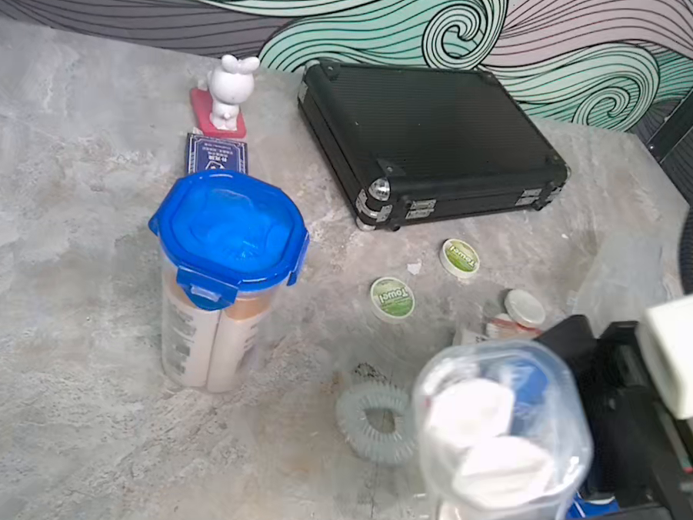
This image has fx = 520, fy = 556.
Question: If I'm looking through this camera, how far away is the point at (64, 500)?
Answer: 12.9 inches.

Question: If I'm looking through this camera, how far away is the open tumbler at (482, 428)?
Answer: 7.8 inches.

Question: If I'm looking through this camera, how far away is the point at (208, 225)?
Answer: 12.0 inches.

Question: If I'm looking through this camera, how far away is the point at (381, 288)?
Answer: 19.7 inches.

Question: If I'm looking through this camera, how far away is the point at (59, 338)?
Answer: 15.2 inches.

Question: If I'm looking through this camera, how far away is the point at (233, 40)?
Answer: 26.1 inches.

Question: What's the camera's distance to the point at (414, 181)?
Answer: 20.5 inches.

